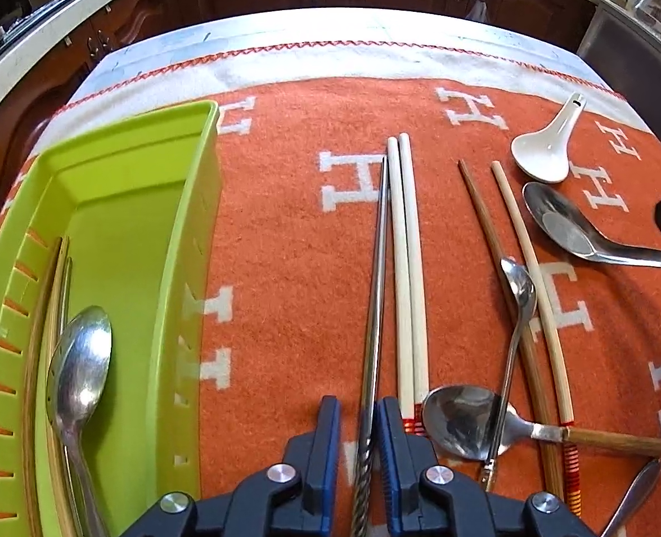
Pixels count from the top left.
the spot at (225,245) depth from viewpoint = 15.8 centimeters.
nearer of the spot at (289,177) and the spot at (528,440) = The spot at (528,440).
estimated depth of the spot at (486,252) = 15.7 centimeters.
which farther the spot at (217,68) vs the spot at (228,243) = The spot at (217,68).
